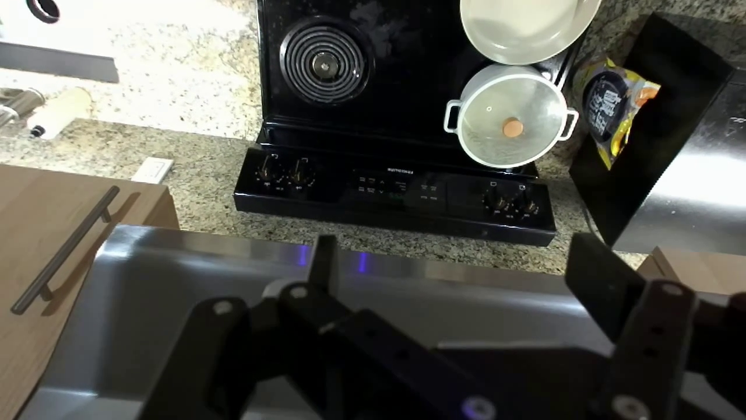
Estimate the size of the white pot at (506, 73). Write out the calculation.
Actual size ≈ 24.8 cm
Opposite edges: (472, 77), (543, 154)
Apparent size = √((543 − 472)² + (154 − 77)²) = 105 px
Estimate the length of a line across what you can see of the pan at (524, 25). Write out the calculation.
Actual size ≈ 24.3 cm
Opposite edges: (465, 32), (582, 32)
Apparent size = 582 − 465 = 117 px
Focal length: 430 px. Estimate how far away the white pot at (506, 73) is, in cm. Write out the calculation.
Distance from the camera = focal length × actual size / apparent size = 430 × 24.8 / 105 = 101.6 cm
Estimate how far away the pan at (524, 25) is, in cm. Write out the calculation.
Distance from the camera = focal length × actual size / apparent size = 430 × 24.3 / 117 = 89.3 cm
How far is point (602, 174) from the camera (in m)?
1.089
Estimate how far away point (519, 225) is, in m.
0.998
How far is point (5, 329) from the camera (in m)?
0.440
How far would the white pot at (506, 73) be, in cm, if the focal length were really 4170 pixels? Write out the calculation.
Distance from the camera = focal length × actual size / apparent size = 4170 × 24.8 / 105 = 984.9 cm
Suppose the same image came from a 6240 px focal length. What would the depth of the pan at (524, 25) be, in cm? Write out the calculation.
Distance from the camera = focal length × actual size / apparent size = 6240 × 24.3 / 117 = 1296.0 cm
